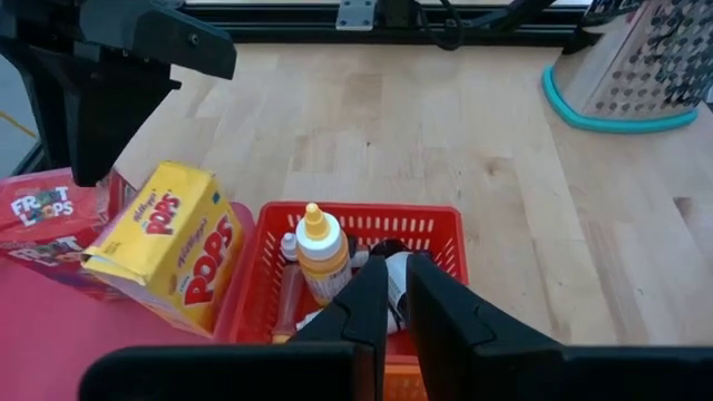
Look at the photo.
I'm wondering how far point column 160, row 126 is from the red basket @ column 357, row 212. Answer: ~285 millimetres.
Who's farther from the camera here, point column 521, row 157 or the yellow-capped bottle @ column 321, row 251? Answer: Point column 521, row 157.
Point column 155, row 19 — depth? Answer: ~141 millimetres.
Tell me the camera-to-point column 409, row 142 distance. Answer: ~392 millimetres.
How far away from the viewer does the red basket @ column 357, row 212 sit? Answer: ~281 millimetres.
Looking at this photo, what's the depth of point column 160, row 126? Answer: ~419 millimetres.
